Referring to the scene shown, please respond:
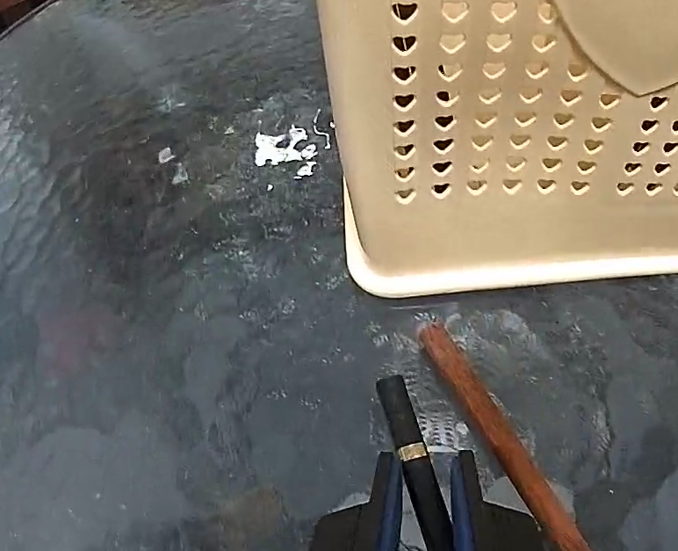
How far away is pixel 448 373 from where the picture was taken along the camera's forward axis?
0.138 metres

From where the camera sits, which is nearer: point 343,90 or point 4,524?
point 343,90

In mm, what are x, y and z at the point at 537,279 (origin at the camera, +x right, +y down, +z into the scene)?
(59, 0, 153)

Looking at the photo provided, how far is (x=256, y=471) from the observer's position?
13.4cm

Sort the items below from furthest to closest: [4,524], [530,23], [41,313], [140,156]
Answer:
[140,156] > [41,313] > [4,524] > [530,23]

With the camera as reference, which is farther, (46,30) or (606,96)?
(46,30)

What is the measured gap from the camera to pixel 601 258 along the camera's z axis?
151 millimetres

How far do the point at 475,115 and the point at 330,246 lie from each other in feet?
0.252

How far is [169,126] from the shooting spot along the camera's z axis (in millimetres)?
231

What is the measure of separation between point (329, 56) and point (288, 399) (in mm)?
89

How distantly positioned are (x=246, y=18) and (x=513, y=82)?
23.9 cm

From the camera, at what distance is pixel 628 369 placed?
0.136 metres

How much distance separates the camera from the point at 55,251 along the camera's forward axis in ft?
0.637

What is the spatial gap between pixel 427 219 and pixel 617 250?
63 millimetres

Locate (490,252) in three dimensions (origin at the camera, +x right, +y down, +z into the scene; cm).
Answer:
(4.3, -0.7, 14.9)

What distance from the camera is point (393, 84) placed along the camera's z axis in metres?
0.103

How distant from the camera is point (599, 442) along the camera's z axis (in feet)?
0.410

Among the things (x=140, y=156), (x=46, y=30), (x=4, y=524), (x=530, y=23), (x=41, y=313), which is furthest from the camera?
(x=46, y=30)

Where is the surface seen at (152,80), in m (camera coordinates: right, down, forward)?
(-0.101, -0.103, 0.262)

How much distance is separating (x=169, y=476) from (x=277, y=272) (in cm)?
7.1

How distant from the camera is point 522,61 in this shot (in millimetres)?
96

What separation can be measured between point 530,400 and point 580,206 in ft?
0.178
